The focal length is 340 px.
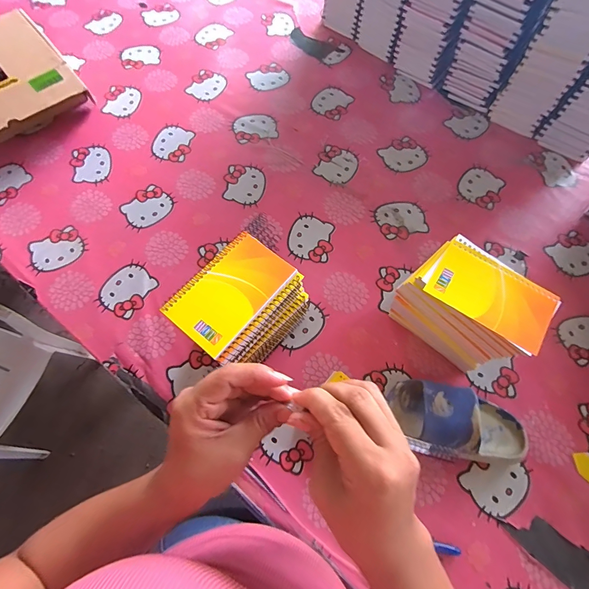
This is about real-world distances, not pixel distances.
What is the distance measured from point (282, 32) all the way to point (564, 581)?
3.357 ft

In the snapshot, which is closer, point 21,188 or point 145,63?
point 21,188

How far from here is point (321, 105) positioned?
0.66m

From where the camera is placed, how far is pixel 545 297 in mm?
377

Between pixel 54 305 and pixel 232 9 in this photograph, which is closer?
pixel 54 305

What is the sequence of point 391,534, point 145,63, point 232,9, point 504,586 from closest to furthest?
point 391,534, point 504,586, point 145,63, point 232,9

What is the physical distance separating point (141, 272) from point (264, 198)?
232 mm

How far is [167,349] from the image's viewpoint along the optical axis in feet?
1.59

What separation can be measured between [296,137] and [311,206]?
15.6 centimetres

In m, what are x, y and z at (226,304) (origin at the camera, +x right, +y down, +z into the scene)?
(-0.073, 0.011, 0.368)

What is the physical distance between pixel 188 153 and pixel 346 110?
31.3cm

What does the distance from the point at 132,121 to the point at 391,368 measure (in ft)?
2.11

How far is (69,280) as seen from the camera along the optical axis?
52.0 centimetres

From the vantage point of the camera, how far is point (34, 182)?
597 mm

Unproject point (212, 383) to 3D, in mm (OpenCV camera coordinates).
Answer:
(-57, 62, 239)

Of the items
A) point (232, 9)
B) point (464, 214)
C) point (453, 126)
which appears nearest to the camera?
point (464, 214)

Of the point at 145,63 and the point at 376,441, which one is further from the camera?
the point at 145,63

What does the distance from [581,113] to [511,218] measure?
0.21 meters

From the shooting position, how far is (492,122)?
2.131ft

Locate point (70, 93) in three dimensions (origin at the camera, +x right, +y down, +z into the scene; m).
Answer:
(-0.389, -0.350, 0.593)

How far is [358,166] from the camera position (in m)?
0.61

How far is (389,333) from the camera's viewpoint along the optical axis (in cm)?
49.4

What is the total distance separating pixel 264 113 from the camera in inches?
25.76
